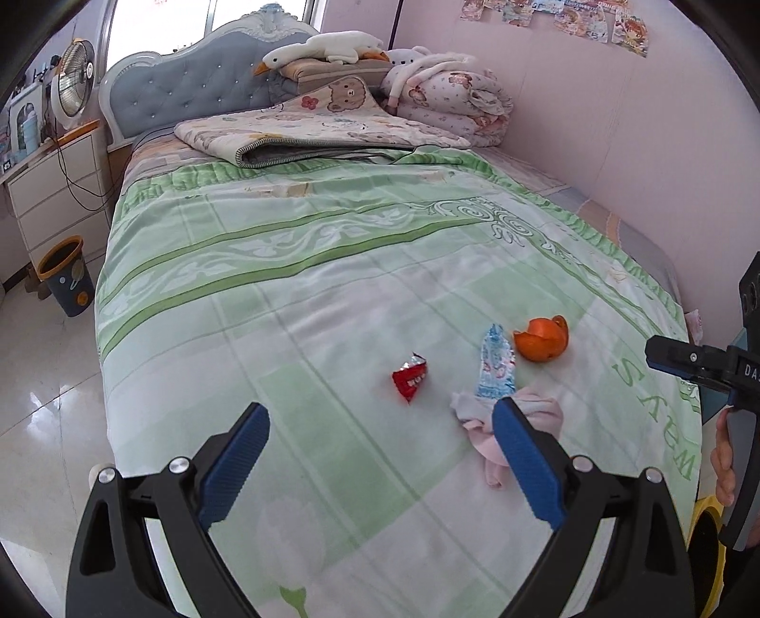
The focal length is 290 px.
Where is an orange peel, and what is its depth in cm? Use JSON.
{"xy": [542, 340], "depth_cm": 23.7}
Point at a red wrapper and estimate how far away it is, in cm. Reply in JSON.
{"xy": [410, 378], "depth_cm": 19.5}
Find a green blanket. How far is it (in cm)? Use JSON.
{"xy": [333, 266], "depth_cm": 29.4}
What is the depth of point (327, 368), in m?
0.205
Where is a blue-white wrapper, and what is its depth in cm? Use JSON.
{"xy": [497, 366], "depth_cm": 22.4}
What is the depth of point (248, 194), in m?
0.386
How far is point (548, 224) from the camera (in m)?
0.562
